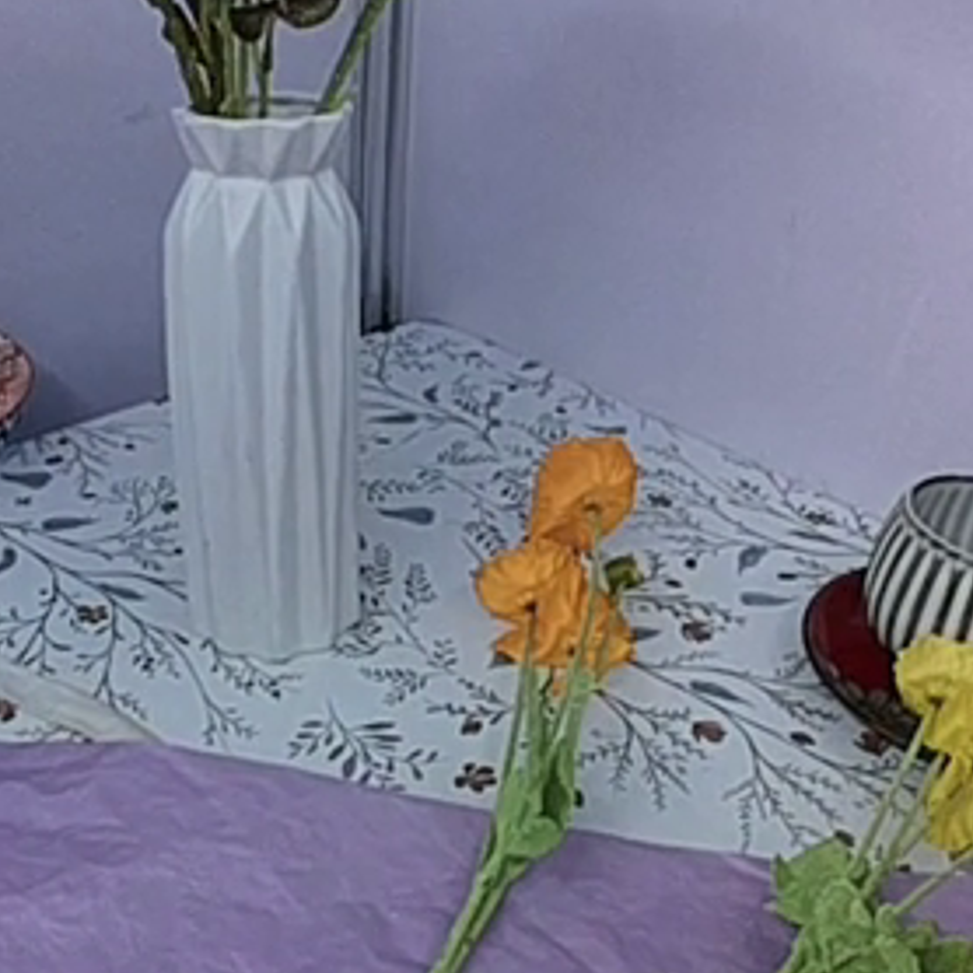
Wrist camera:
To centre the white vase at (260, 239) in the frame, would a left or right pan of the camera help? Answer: left
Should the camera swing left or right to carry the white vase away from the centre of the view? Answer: right
